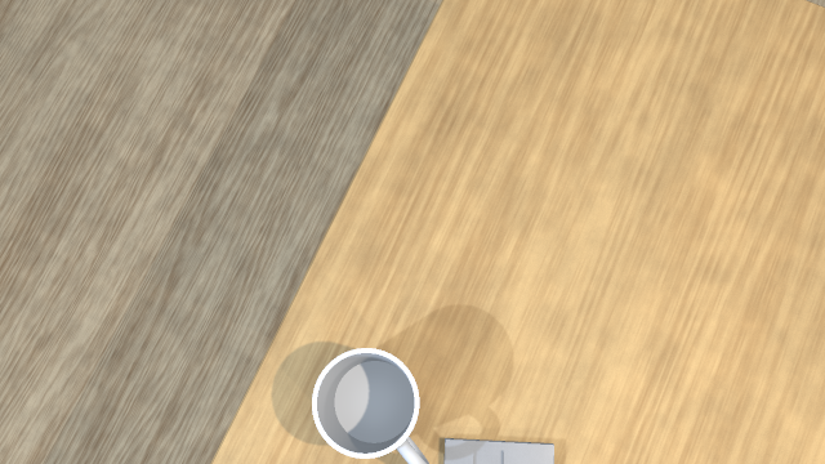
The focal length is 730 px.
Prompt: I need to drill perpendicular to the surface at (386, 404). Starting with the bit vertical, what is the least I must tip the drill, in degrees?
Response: 0°.

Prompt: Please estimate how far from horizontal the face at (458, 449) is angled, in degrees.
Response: 0°.

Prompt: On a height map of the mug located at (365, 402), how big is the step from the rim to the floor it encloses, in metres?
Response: 0.081 m.

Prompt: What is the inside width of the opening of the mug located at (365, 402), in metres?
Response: 0.070 m.

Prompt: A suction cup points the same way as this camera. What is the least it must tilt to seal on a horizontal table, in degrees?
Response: 13°.

